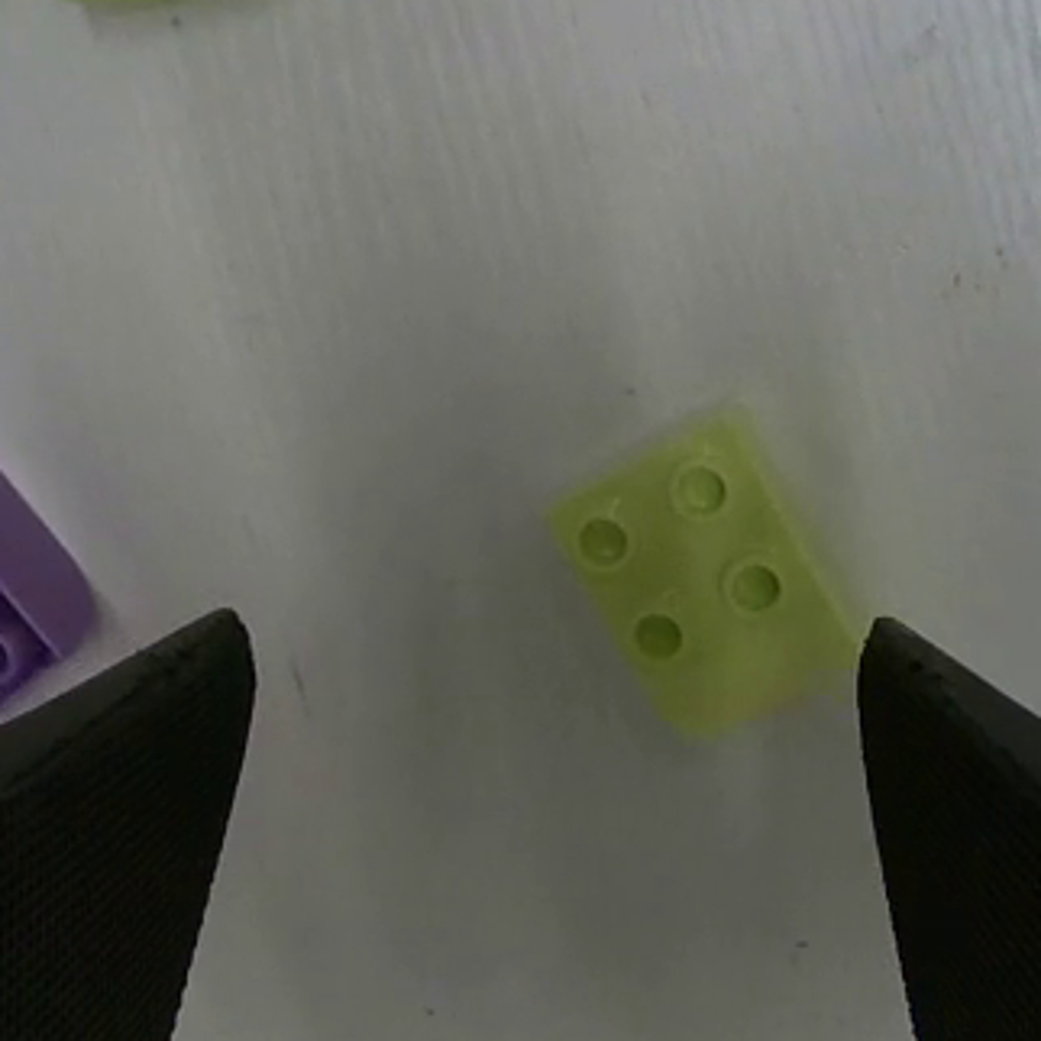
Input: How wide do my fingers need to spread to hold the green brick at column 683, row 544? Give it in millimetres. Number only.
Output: 31
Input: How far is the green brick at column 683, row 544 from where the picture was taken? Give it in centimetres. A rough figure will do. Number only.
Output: 18
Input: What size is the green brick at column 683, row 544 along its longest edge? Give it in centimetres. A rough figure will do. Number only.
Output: 4
